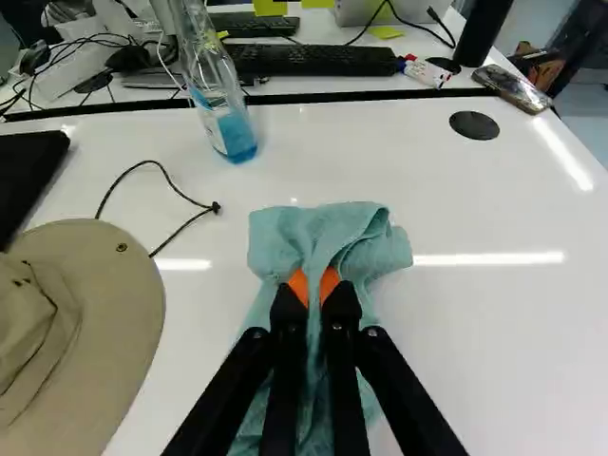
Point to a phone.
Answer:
(513, 86)

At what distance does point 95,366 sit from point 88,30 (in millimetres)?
783

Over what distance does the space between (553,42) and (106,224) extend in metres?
2.86

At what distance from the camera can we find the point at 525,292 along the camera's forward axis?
0.876ft

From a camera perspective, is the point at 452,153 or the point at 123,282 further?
the point at 452,153

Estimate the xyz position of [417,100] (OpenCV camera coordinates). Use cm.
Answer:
(22.2, -28.6, 47.4)

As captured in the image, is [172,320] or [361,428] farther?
[172,320]

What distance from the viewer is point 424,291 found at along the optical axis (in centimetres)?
27.0

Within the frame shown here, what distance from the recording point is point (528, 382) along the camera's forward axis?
0.22 meters

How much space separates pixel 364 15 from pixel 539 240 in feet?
2.42

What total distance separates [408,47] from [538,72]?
70.55 inches

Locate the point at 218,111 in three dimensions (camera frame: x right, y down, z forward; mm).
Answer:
(-130, -171, 310)

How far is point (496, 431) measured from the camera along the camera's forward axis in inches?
7.85

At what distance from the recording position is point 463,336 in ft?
0.80

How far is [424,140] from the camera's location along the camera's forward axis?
41.0 centimetres

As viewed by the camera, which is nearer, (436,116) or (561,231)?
(561,231)

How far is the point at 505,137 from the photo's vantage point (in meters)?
0.41

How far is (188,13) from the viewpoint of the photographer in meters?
0.24

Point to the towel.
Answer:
(329, 229)
